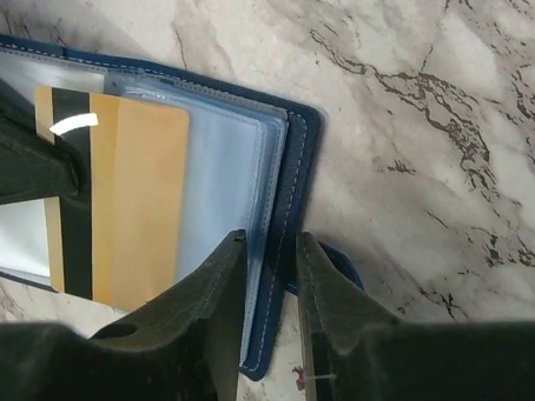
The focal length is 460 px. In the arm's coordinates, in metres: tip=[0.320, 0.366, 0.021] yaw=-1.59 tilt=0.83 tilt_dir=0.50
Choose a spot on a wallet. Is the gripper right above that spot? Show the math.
Wallet: at (252, 138)
Going straight down, the gripper lands at: (275, 241)
Error right in the image ≈ -0.005 m
Error up in the image ≈ 0.034 m
Image right, in the arm's axes = (cos(yaw), sin(yaw)) = (cos(-1.59), sin(-1.59)) = (-0.019, -1.000)
Image up, in the arm's axes = (-sin(yaw), cos(yaw)) = (1.000, -0.019)
Move = error right * image right + error up * image up = -0.005 * (-0.019, -1.000) + 0.034 * (1.000, -0.019) = (0.034, 0.004) m
New position = tip + move = (0.320, 0.366) + (0.034, 0.004) = (0.354, 0.370) m
Distance to move = sqrt(0.034^2 + 0.004^2) = 0.034 m
Lined up (within 0.02 m)? 0.034 >= 0.02, so no
